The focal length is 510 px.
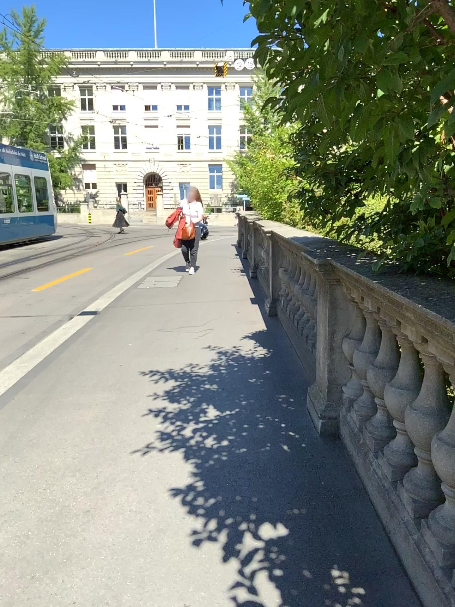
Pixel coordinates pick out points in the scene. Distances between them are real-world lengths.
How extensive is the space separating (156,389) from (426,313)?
277 cm

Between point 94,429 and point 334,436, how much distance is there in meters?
1.50

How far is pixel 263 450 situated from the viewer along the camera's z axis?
285 cm

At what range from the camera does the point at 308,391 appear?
132 inches

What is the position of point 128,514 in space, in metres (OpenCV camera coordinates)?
(-0.46, 0.97, 2.31)

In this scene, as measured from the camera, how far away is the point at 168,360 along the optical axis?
4.56 m

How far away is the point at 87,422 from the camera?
3.37 m

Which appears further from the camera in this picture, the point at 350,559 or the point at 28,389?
the point at 28,389

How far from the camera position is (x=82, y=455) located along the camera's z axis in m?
2.91

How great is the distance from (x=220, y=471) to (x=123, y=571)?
79 cm

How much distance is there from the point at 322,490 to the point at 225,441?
2.39 ft

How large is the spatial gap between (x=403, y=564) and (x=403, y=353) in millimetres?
807

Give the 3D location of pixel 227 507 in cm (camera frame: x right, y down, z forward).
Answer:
(0, 94, 232)

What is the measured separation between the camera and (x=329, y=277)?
2994mm

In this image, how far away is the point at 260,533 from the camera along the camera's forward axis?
2129 millimetres

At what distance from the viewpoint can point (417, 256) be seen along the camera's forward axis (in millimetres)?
2090

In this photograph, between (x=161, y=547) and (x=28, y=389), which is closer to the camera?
(x=161, y=547)

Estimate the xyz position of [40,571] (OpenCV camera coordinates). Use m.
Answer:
(-0.73, 1.05, 1.98)

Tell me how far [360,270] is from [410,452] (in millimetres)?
809

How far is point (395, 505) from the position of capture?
2.04 m
